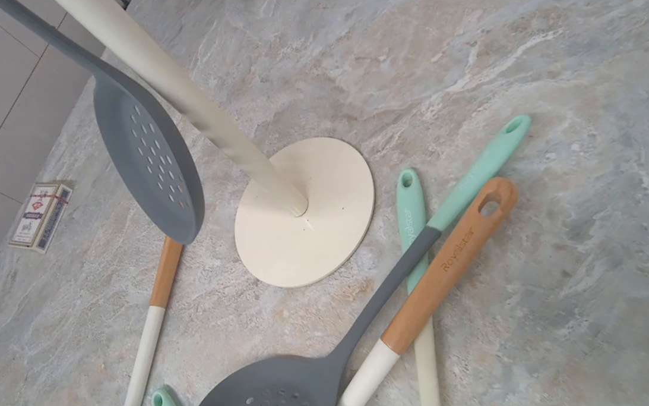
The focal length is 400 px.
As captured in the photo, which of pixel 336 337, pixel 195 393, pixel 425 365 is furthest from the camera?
pixel 195 393

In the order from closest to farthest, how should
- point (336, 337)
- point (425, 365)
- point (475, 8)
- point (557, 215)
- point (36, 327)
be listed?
1. point (425, 365)
2. point (557, 215)
3. point (336, 337)
4. point (475, 8)
5. point (36, 327)

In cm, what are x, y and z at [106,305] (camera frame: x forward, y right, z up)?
(43.3, -24.3, -10.7)

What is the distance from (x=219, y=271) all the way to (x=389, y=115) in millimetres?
214

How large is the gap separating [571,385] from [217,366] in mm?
268

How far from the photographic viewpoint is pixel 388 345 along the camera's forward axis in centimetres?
26.2

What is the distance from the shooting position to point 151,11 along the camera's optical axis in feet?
2.23

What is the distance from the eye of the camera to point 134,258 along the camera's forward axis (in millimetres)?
447

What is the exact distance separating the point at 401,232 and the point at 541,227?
97 millimetres

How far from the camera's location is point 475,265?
288 mm

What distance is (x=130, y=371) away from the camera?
0.38 m

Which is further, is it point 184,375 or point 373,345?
point 184,375

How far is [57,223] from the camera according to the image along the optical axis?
542mm

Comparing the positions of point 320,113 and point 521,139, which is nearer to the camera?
point 521,139

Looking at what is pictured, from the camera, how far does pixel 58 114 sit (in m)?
0.71

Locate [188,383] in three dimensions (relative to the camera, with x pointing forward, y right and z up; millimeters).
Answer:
(345, -123, -152)

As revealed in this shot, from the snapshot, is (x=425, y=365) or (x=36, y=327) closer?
(x=425, y=365)

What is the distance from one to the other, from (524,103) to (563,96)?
0.03 m

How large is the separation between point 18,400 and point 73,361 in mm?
88

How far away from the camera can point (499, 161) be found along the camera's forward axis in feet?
0.96

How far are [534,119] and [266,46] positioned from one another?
323mm

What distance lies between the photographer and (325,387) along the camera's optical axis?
27.8cm

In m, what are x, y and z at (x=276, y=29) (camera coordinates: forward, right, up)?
(0.514, -0.060, 0.195)
